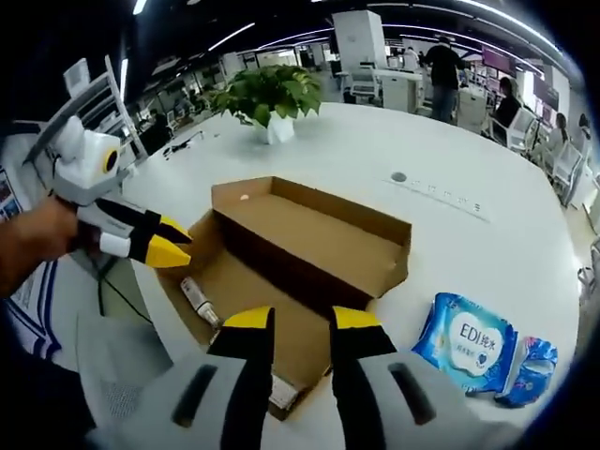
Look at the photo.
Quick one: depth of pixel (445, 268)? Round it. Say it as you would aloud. twenty-five centimetres
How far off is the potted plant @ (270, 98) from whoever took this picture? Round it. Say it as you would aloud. fifty-two centimetres
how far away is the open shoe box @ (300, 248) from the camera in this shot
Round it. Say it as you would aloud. twenty-four centimetres
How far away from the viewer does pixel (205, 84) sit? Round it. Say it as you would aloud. four hundred sixty-eight centimetres
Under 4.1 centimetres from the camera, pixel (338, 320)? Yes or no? no
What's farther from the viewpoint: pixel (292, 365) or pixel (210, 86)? pixel (210, 86)
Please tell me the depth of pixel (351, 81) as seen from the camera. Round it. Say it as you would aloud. two hundred fifty-six centimetres
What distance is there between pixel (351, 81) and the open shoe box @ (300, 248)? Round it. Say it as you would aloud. three hundred thirty-nine centimetres
